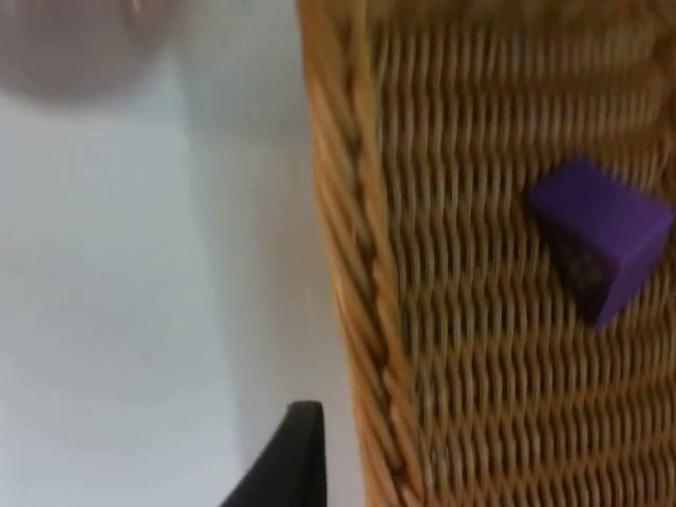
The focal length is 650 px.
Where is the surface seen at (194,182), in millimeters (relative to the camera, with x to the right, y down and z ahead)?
(-52, -29, 228)

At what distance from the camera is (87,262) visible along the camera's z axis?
21.4cm

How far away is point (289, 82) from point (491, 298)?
0.116 meters

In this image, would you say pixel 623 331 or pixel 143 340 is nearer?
pixel 143 340

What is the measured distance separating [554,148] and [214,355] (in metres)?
0.166

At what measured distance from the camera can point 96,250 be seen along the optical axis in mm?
216

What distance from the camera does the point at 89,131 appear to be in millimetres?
218

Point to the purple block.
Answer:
(604, 238)

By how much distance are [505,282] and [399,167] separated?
0.064 metres

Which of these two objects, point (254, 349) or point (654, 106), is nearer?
point (254, 349)

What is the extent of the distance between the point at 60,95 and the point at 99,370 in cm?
9.1

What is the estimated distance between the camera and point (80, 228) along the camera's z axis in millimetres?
213

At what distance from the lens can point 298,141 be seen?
241 millimetres

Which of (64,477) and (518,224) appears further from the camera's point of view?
(518,224)

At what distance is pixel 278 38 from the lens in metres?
0.245

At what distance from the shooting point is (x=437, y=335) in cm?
25.3

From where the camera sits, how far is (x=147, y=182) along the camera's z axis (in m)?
0.221

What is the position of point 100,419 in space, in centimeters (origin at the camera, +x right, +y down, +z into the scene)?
(-7.8, 5.0, 21.2)
